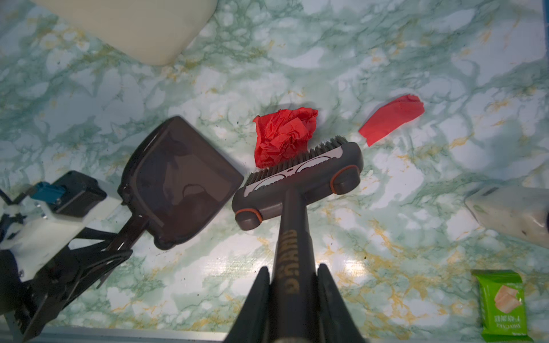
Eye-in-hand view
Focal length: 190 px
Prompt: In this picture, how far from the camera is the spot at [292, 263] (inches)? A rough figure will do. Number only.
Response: 3

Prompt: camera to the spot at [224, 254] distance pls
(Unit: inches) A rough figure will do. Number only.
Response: 12

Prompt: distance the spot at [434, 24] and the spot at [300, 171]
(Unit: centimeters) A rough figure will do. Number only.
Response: 30

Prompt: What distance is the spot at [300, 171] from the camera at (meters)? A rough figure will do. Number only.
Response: 0.16

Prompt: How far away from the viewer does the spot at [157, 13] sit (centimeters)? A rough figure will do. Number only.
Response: 25

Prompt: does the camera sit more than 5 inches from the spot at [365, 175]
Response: yep

